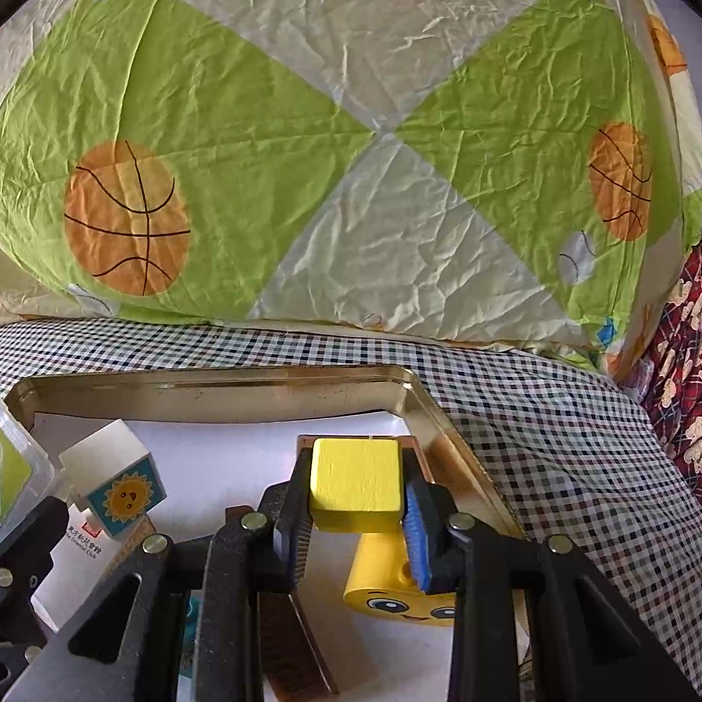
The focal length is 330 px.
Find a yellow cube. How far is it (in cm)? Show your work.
Position in the image: (357, 495)
Edges: (310, 485), (402, 485)
Size in the image = 402 - 310 = 92 px
Actual size ≈ 2.8 cm
Distance = focal length · actual size / size in the image = 330 · 2.8 / 92 = 10.0 cm
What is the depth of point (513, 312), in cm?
34.3
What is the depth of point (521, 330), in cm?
35.6
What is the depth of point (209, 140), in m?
0.215
